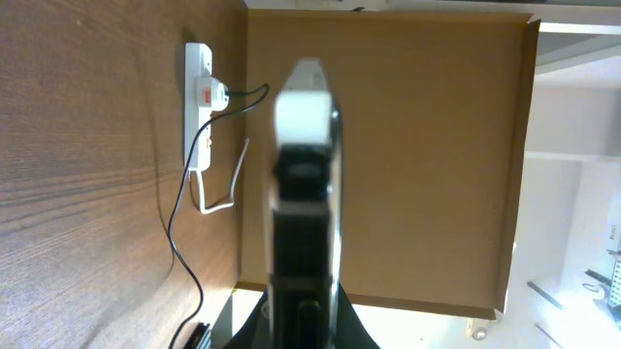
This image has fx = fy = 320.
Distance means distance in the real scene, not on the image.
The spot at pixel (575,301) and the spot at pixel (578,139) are 123.5 centimeters apart.
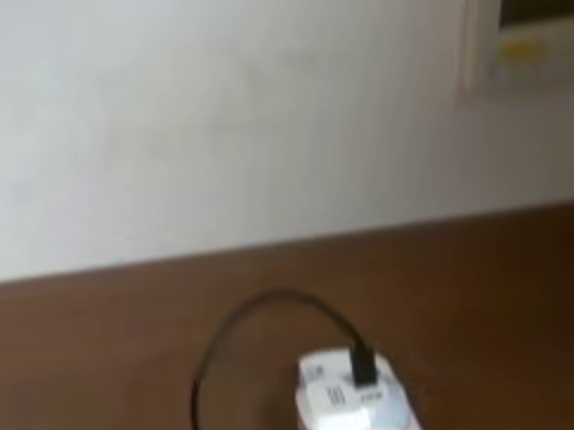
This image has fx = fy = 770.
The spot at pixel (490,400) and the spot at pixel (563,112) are 32.0 centimeters apart.
